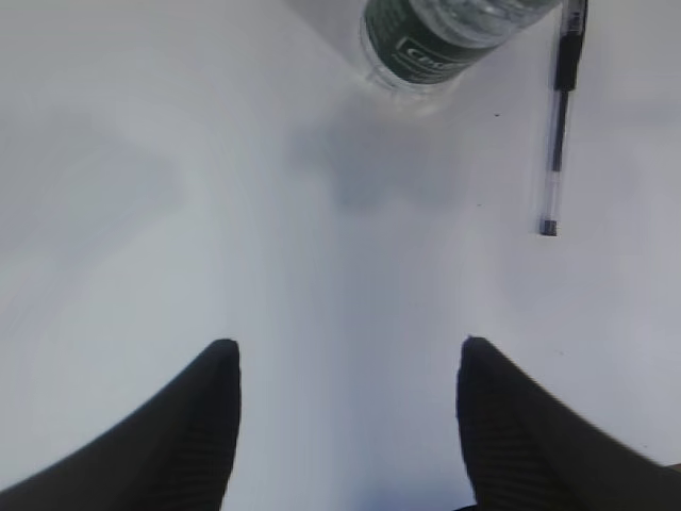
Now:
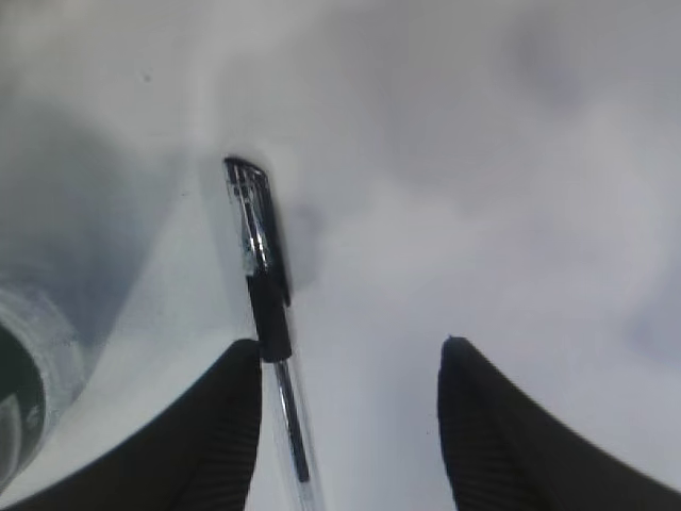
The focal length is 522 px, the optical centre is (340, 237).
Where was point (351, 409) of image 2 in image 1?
[587, 141]
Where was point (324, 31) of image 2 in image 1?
out of view
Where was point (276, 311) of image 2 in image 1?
[569, 63]
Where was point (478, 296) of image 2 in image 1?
[668, 100]
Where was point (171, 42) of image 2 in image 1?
out of view
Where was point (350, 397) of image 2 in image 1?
[589, 134]
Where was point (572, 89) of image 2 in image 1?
out of view
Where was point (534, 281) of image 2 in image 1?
out of view
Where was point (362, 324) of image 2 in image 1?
[606, 92]
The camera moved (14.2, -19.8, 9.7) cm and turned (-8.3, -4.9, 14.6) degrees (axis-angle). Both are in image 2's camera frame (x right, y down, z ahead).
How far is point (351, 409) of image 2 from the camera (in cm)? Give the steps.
Same point in image 1: (587, 141)
Lens distortion: small
With the camera's turn undone = (587, 141) rotated by (8.3, 4.9, -14.6) degrees = (611, -18)
Parallax in y = -18 - 409 = -427 px
Pixels from centre = -18 - 237 = -255 px
Depth = (focal length · move down - pixels from centre · move ahead) / parallax = (522 · (-19.8) - (-255) · 9.7) / (-427) = (-10335.6 - (-2473.5)) / (-427) = -7862.1 / (-427) = 18.4 cm
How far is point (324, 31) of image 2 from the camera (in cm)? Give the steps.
Same point in image 1: out of view, so can't triangulate
Estimated depth ≈ 16.9 cm
